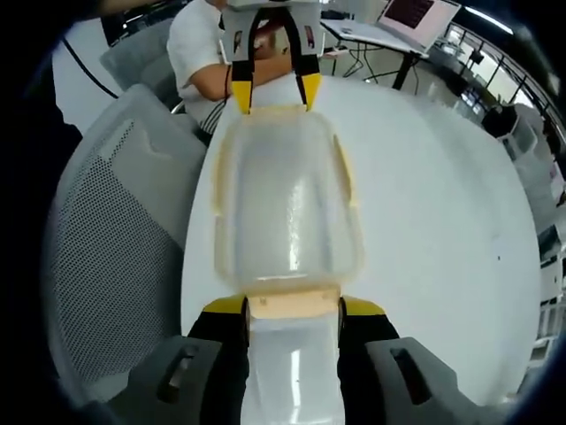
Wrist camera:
Prompt: Is the camera closer to the surface at <391, 316> than to the surface at <421, 172>?
(A) Yes
(B) No
Response: A

Prompt: At what distance from the camera does the surface at <419, 109> appear?
(A) 18.3 cm
(B) 36.5 cm
Response: B

Prompt: Tell me the distance from the viewpoint to the surface at <441, 171>.
(A) 27.7 cm
(B) 18.1 cm
Response: A

